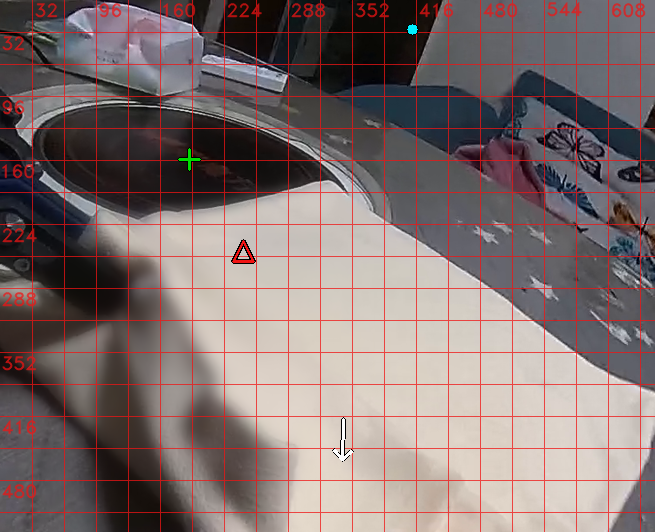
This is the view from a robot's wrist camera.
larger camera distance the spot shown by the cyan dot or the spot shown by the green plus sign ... spot shown by the cyan dot
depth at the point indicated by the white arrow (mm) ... 215
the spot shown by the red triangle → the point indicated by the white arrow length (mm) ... 161
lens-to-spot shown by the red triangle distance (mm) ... 349
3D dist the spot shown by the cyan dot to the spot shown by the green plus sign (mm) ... 1891
